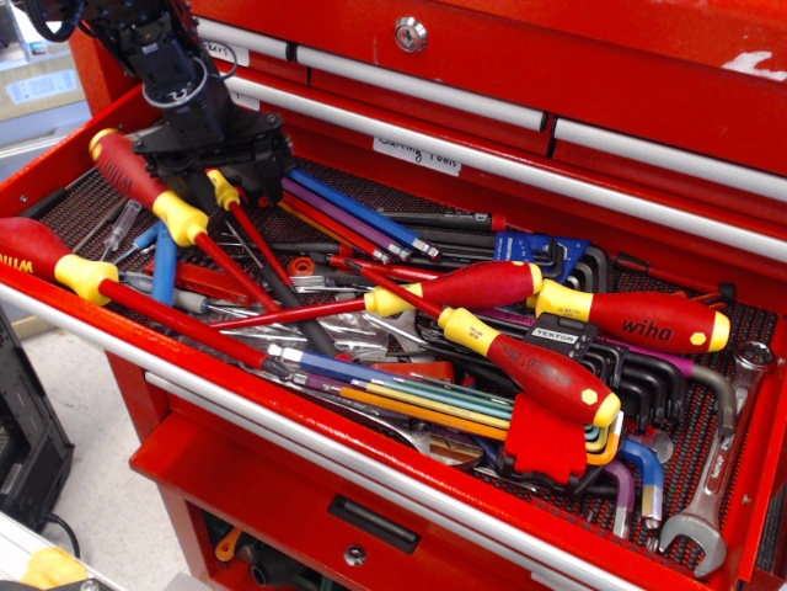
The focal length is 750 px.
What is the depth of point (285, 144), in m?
0.496
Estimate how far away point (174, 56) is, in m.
0.426
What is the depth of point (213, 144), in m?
0.484
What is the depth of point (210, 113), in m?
0.466
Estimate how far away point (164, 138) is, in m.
0.496
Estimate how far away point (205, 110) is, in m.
0.460
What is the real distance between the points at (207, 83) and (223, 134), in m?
0.040
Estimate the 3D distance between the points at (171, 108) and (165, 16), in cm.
5.2
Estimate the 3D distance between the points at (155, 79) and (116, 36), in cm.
3.3
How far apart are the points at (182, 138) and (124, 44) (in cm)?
6.5
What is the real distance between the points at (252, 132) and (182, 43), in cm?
7.1
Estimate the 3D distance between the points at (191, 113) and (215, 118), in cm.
1.8
